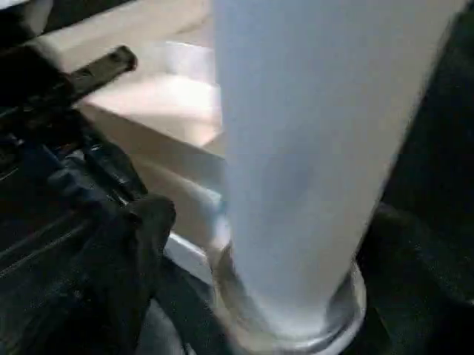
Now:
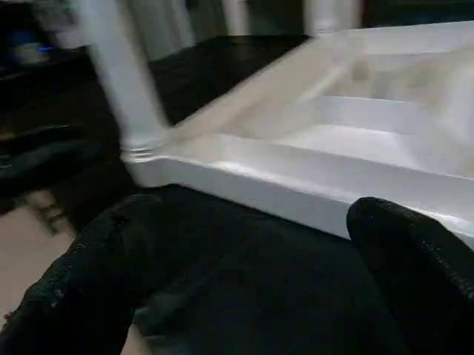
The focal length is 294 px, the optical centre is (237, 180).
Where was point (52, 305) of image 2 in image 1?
on the gripper
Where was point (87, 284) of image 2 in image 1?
on the gripper
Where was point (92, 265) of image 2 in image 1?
on the gripper
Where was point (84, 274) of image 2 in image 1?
on the gripper
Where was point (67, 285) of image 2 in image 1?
on the gripper
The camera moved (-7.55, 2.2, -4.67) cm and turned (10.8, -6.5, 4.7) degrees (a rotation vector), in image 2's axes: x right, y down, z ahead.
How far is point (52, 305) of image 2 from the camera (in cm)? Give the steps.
In image 1: it moves with the camera, so can't triangulate
Depth: about 5.7 cm
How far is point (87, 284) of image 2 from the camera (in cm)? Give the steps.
In image 1: it moves with the camera, so can't triangulate
Depth: about 6.4 cm
